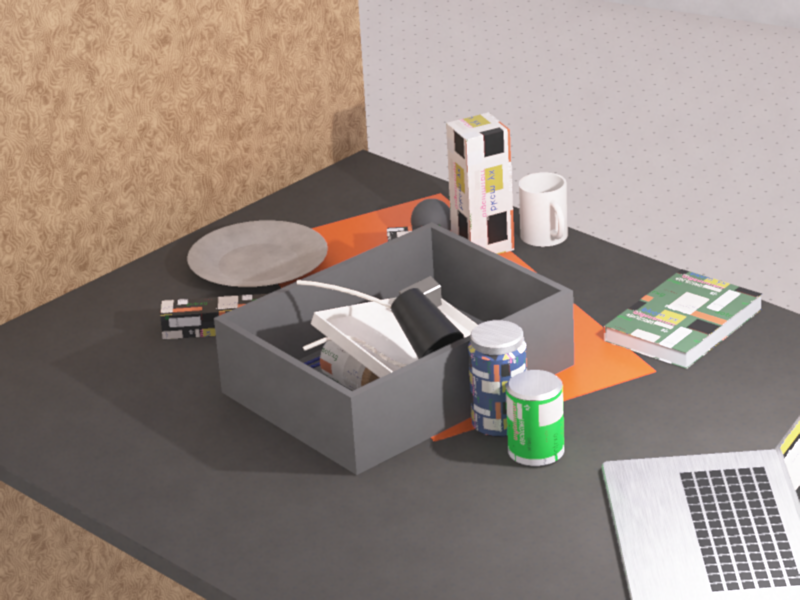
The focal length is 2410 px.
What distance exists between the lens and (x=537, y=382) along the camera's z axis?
316.0cm

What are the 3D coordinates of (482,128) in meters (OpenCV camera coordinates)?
(0.124, -0.258, 3.626)

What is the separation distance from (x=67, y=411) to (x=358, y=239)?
623mm

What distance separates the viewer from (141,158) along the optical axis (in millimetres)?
3705

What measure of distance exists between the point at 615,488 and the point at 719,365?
1.180 ft

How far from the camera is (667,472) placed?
123.40 inches

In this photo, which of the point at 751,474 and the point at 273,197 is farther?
the point at 273,197

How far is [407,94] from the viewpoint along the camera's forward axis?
6.115 meters

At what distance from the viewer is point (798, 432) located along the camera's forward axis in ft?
10.264

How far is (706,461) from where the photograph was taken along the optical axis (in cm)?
315.2

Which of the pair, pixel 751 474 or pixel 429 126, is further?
pixel 429 126

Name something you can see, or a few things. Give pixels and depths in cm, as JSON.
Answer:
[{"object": "plate", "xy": [257, 253], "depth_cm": 374.7}, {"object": "laptop", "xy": [709, 523], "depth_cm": 302.6}]

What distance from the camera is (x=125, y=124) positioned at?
3660 millimetres

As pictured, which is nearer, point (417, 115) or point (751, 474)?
point (751, 474)

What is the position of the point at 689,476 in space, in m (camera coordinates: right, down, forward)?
(0.375, 0.229, 3.122)

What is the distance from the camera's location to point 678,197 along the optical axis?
5.530m

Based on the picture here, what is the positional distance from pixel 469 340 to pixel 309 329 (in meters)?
0.303

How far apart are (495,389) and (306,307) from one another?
1.176ft
